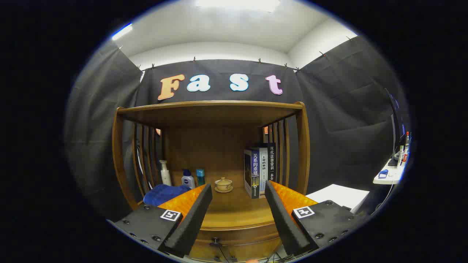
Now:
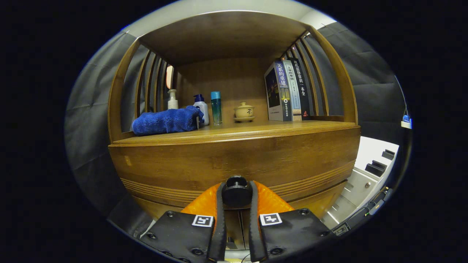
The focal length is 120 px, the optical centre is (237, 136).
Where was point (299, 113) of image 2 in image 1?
[264, 193]
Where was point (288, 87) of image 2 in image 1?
[259, 176]
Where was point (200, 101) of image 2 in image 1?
[188, 176]
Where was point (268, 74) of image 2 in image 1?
[246, 155]
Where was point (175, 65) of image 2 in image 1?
[162, 128]
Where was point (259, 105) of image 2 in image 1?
[237, 174]
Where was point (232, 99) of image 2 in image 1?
[215, 170]
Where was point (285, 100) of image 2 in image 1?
[254, 186]
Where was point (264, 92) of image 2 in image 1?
[242, 165]
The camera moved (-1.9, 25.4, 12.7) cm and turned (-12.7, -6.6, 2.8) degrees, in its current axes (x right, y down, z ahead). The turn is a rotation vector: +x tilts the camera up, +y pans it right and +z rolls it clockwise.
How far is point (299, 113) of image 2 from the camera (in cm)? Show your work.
Same point in image 1: (264, 193)
Lens distortion: too large to triangulate
Depth ≈ 34.6 cm
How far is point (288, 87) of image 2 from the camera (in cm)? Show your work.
Same point in image 1: (259, 176)
Lens distortion: too large to triangulate
Depth ≈ 33.3 cm
